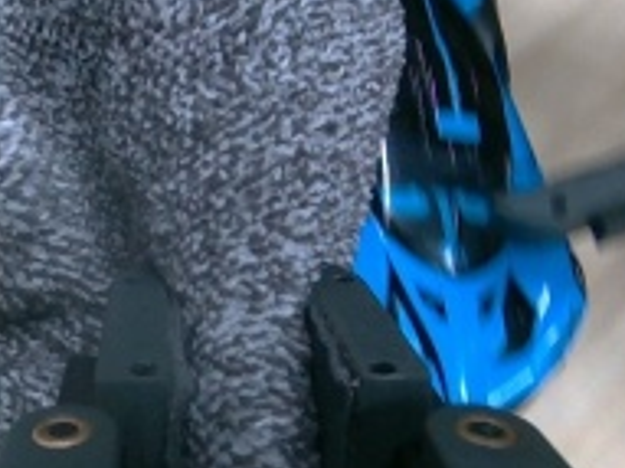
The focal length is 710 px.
- How far into the scene is the crumpled peak located at x=175, y=148, counting from the camera? Roughly is fine. Answer in a sentence.
- It's about 0.08 metres away.
- Which lies at the greater depth: the spot at pixel x=135, y=397 or the spot at pixel x=96, y=230? Answer in a sentence.
- The spot at pixel x=96, y=230 is more distant.
- Depth of the spot at pixel x=502, y=145 from the viewer? Roughly is fine. Answer in a sentence.
- It's roughly 0.19 metres from the lens.
- Is it more than 0.4 metres from the camera to the spot at pixel x=449, y=47? True or false?
- false
